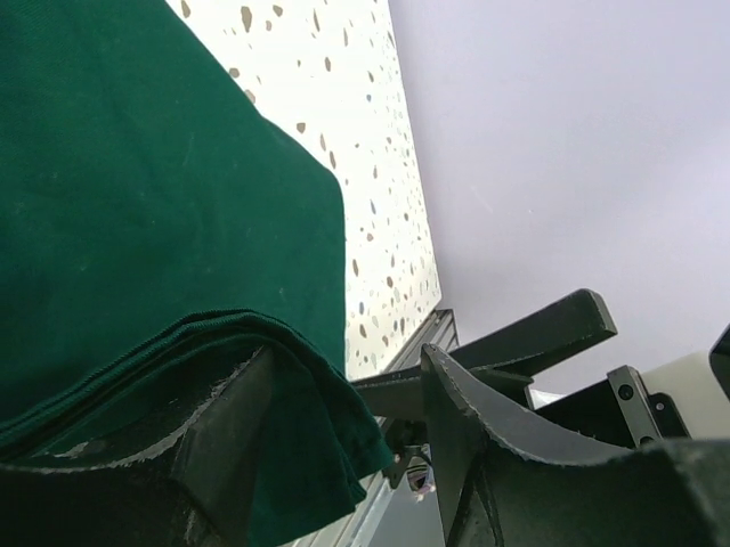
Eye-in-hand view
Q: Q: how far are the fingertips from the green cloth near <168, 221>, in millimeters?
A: About 110 mm.
